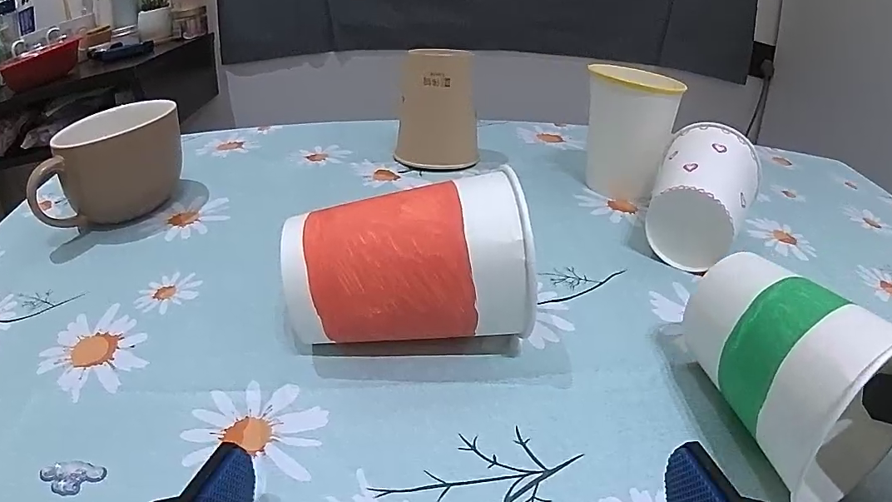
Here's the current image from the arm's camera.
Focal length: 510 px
Laying a cloth over one half of the frame, left or right, which half leaves the heart-print cup near column 706, row 187 uncovered? left
From the camera's view, to catch the orange-banded paper cup near column 428, row 262 before it topples sideways into the beige mug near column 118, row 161, put the support on its right or left side? left
In a horizontally mirrored copy of this shot, the orange-banded paper cup near column 428, row 262 sits on which side of the beige mug, left or right? left
If the photo were flipped horizontally, which side would the heart-print cup near column 706, row 187 be on, right or left? left
